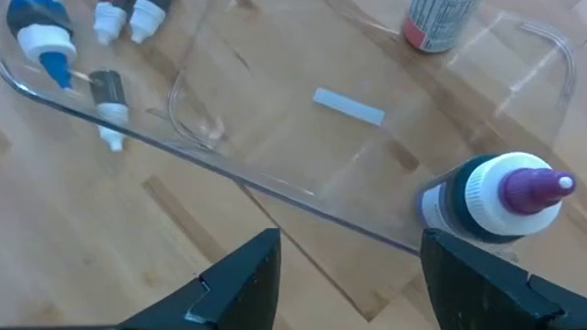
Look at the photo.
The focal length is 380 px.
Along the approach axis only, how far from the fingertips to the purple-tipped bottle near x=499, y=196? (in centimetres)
1.5
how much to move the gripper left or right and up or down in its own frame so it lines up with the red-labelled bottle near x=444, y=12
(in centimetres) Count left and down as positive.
[-4.8, -7.0]
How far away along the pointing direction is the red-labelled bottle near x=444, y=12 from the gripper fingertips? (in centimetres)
11.0
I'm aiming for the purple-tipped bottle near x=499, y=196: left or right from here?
right
